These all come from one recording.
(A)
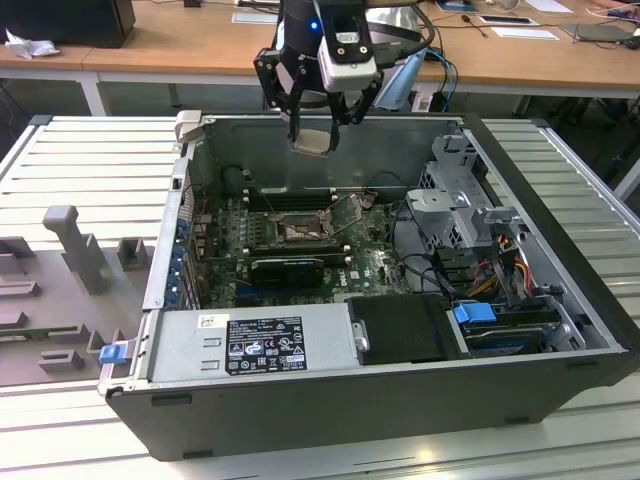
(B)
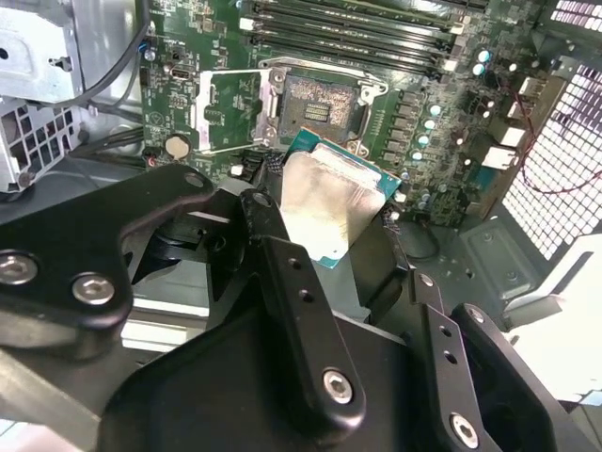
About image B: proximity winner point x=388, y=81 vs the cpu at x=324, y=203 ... The cpu at x=324, y=203
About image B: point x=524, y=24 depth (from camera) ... 26.5 cm
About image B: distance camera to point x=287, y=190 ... 14.3 cm
